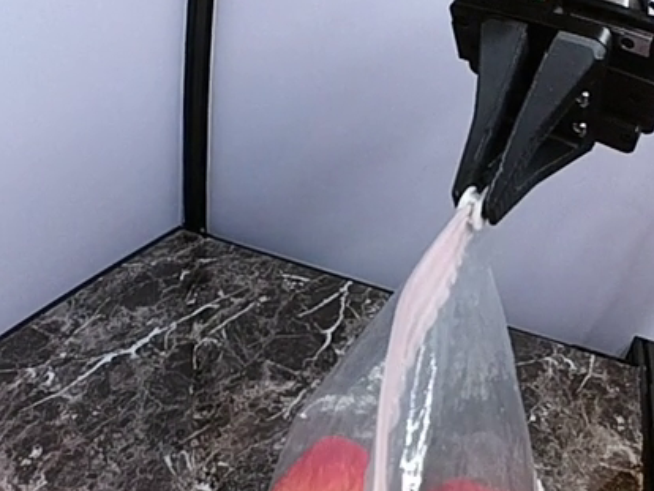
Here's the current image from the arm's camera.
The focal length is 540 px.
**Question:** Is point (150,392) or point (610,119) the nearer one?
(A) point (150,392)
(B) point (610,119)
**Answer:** B

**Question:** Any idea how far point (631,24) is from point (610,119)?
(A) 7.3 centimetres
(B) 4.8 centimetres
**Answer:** B

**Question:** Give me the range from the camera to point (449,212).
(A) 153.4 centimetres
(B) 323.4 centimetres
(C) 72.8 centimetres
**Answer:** C

